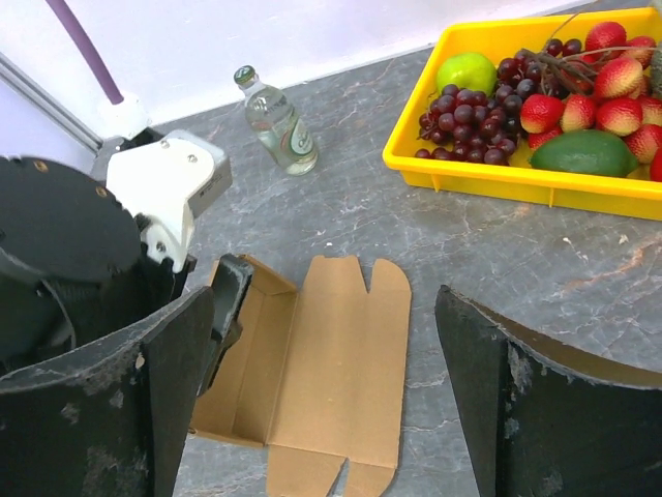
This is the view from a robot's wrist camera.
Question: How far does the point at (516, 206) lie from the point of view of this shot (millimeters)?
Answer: The camera is 449 mm from the point at (516, 206).

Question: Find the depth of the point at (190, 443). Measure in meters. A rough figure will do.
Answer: About 0.46 m from the camera.

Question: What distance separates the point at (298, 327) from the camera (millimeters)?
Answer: About 478 mm.

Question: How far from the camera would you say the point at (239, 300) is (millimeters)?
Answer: Depth: 251 mm.

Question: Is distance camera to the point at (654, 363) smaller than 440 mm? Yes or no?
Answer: Yes.

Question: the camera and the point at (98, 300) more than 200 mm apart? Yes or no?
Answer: No.

